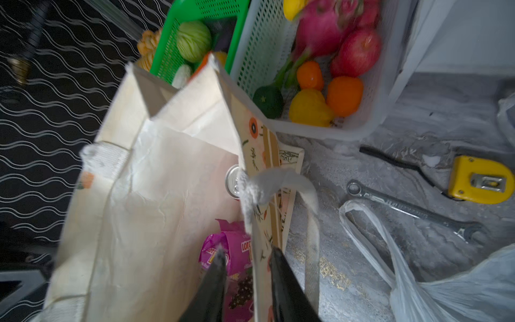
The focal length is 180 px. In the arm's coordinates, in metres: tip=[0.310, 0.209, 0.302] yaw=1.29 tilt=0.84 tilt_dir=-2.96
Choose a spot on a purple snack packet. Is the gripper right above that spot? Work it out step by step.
Purple snack packet: at (231, 238)
Where the gripper would land: (258, 251)
Offset right in the image ≈ -0.109 m
Offset up in the image ≈ -0.020 m, ignoring height (the point only appears above the landing spot because of the viewpoint)
Image right, in the arm's axes = (cos(yaw), sin(yaw)) = (cos(1.29), sin(1.29)) = (0.277, 0.961)
Image up, in the arm's axes = (-sin(yaw), cos(yaw)) = (-0.961, 0.277)
Move = offset right × image right + offset up × image up = -0.109 × (0.277, 0.961) + (-0.020) × (-0.961, 0.277) = (-0.011, -0.110) m
Target = tip + move = (0.310, 0.209) + (-0.011, -0.110) = (0.299, 0.099) m
Length of the move = √((-0.011)² + (-0.110)²) = 0.111 m
Lined up (within 0.02 m)? 0.111 ≥ 0.02, so no
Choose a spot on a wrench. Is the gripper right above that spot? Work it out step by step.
Wrench: at (460, 226)
Where the gripper would land: (258, 251)
Offset right in the image ≈ 0.203 m
Offset up in the image ≈ -0.001 m
Image right, in the arm's axes = (cos(yaw), sin(yaw)) = (cos(1.29), sin(1.29)) = (0.277, 0.961)
Image up, in the arm's axes = (-sin(yaw), cos(yaw)) = (-0.961, 0.277)
Move = offset right × image right + offset up × image up = 0.203 × (0.277, 0.961) + (-0.001) × (-0.961, 0.277) = (0.057, 0.195) m
Target = tip + move = (0.310, 0.209) + (0.057, 0.195) = (0.367, 0.404) m
Length of the move = √(0.057² + 0.195²) = 0.203 m
Lined up (within 0.02 m)? 0.203 ≥ 0.02, so no
